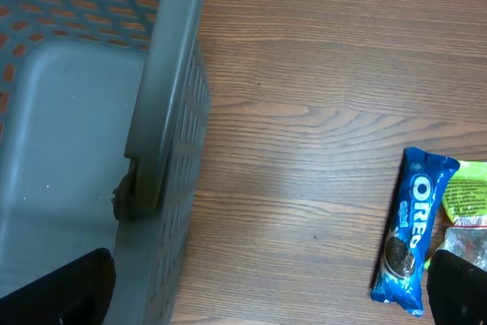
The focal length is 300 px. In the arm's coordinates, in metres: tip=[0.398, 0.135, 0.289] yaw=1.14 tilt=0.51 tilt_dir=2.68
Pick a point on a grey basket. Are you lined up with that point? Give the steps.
Grey basket: at (92, 90)
Spot straight below the gripper: (262, 198)
Gap right in the picture ≈ -0.222 m
Gap up in the picture ≈ 0.137 m
Picture right, in the arm's axes = (cos(yaw), sin(yaw)) = (cos(1.14), sin(1.14)) = (0.418, 0.909)
Picture up, in the arm's axes = (-sin(yaw), cos(yaw)) = (-0.909, 0.418)
Move = gap right × picture right + gap up × picture up = -0.222 × (0.418, 0.909) + 0.137 × (-0.909, 0.418) = (-0.217, -0.145) m
Target = tip + move = (0.398, 0.135) + (-0.217, -0.145) = (0.181, -0.010) m
Length of the move = √((-0.217)² + (-0.145)²) = 0.261 m
Lined up (within 0.02 m)? 0.261 ≥ 0.02, so no
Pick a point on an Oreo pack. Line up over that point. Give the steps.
Oreo pack: at (429, 168)
Spot straight below the gripper: (262, 198)
Gap right in the picture ≈ 0.205 m
Gap up in the picture ≈ 0.040 m
Picture right, in the arm's axes = (cos(yaw), sin(yaw)) = (cos(1.14), sin(1.14)) = (0.418, 0.909)
Picture up, in the arm's axes = (-sin(yaw), cos(yaw)) = (-0.909, 0.418)
Move = gap right × picture right + gap up × picture up = 0.205 × (0.418, 0.909) + 0.040 × (-0.909, 0.418) = (0.049, 0.203) m
Target = tip + move = (0.398, 0.135) + (0.049, 0.203) = (0.447, 0.338) m
Length of the move = √(0.049² + 0.203²) = 0.209 m
Lined up to begin with (within 0.02 m)? 0.209 ≥ 0.02, so no
